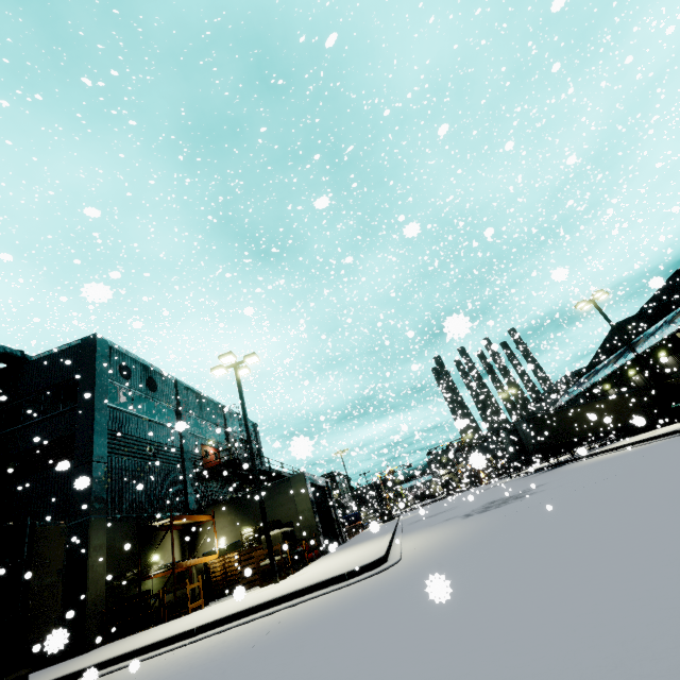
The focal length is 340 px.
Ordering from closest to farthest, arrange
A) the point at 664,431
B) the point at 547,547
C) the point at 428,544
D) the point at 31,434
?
1. the point at 547,547
2. the point at 428,544
3. the point at 31,434
4. the point at 664,431

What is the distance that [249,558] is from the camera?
19516 mm

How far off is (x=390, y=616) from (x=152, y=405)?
2296cm

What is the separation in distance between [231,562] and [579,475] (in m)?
18.4

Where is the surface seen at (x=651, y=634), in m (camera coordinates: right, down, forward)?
(2.11, 2.00, 2.30)

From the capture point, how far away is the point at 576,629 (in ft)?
8.89

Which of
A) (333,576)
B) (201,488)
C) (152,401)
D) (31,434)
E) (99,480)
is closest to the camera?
(333,576)

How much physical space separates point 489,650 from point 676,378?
39.2 metres

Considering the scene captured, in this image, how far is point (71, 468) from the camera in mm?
16719

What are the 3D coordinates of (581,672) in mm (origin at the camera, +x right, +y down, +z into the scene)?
(1557, 2138, 2189)

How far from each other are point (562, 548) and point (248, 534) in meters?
19.5

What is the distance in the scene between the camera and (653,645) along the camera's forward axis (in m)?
2.19

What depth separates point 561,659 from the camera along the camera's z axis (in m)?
2.40

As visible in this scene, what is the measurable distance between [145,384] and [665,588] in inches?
1018

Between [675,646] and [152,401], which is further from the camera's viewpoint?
[152,401]

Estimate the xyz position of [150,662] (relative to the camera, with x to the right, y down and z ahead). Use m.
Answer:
(-4.51, 7.67, 8.09)

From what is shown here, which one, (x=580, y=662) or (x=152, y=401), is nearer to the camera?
(x=580, y=662)

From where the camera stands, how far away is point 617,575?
344cm

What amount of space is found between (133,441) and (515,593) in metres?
21.7

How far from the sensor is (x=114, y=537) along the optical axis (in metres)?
16.4

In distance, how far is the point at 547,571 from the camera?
4.32 meters

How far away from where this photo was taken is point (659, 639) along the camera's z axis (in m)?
2.23

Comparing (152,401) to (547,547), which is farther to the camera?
(152,401)
